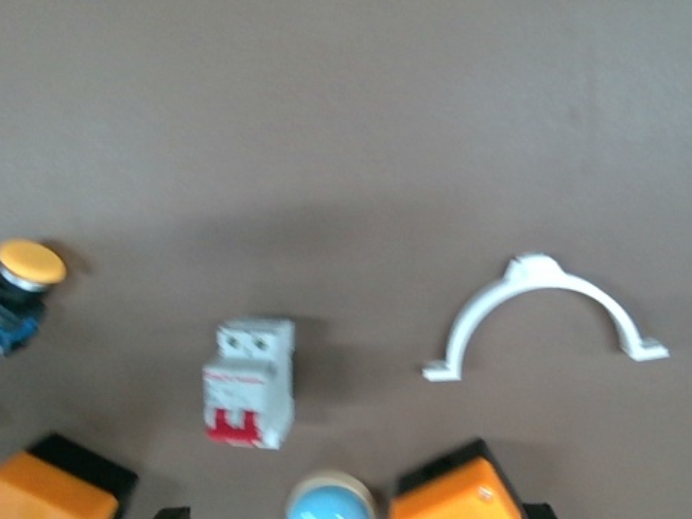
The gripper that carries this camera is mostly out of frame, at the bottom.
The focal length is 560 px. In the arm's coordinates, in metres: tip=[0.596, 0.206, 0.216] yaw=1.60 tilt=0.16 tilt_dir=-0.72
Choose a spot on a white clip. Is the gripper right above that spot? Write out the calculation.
White clip: at (532, 272)
Where the gripper would land: (410, 324)
Offset right in the image: about 0.077 m
Offset up in the image: about 0.039 m
Image right, in the arm's axes = (cos(yaw), sin(yaw)) = (cos(1.60), sin(1.60)) = (-0.029, 1.000)
Image up, in the arm's axes = (-sin(yaw), cos(yaw)) = (-1.000, -0.029)
Move = offset right * image right + offset up * image up = 0.077 * (-0.029, 1.000) + 0.039 * (-1.000, -0.029) = (-0.041, 0.076) m
Target = tip + move = (0.596, 0.206) + (-0.041, 0.076) = (0.555, 0.282) m
Distance to move = sqrt((-0.041)^2 + 0.076^2) = 0.086 m
Lined up (within 0.02 m)? 0.086 >= 0.02, so no
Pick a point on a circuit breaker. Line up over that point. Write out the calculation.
Circuit breaker: at (250, 373)
Where the gripper would land: (410, 324)
Offset right in the image: about -0.090 m
Offset up in the image: about -0.015 m
Image right, in the arm's axes = (cos(yaw), sin(yaw)) = (cos(1.60), sin(1.60)) = (-0.029, 1.000)
Image up, in the arm's axes = (-sin(yaw), cos(yaw)) = (-1.000, -0.029)
Move = offset right * image right + offset up * image up = -0.090 * (-0.029, 1.000) + (-0.015) * (-1.000, -0.029) = (0.018, -0.090) m
Target = tip + move = (0.596, 0.206) + (0.018, -0.090) = (0.614, 0.116) m
Distance to move = sqrt(0.018^2 + (-0.090)^2) = 0.092 m
Lined up before moving (within 0.02 m)? 0.092 >= 0.02, so no
